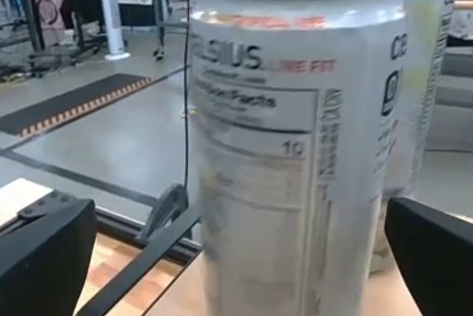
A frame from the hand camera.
Operator: Can you tell me the distance from the gripper's fingers to the white canned beverage @ (299, 37) in centimetres?
Robot: About 4.7cm straight-line.
